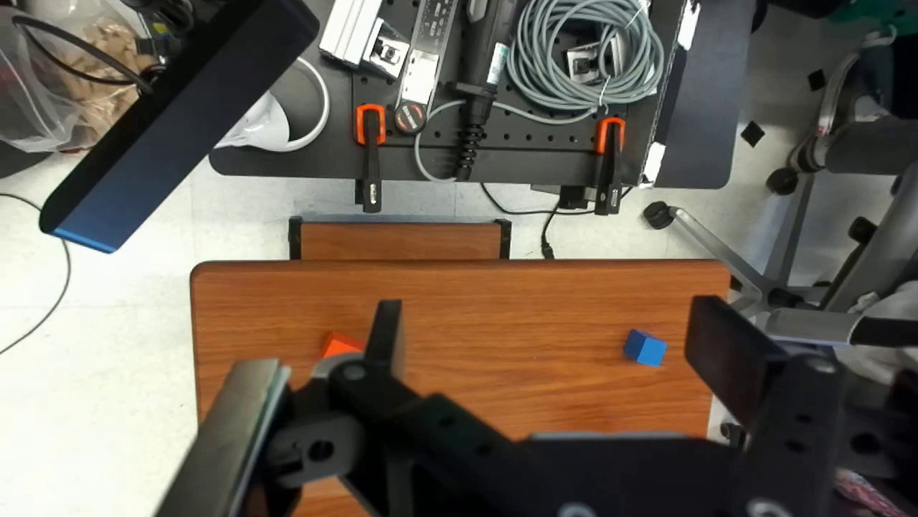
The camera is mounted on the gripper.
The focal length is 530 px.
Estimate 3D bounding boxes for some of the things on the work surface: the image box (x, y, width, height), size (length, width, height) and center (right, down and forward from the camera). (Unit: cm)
blue cube: [625, 330, 42, 37], [3.5, 3.2, 2.9], [21.5, 10.2, 60.8] cm

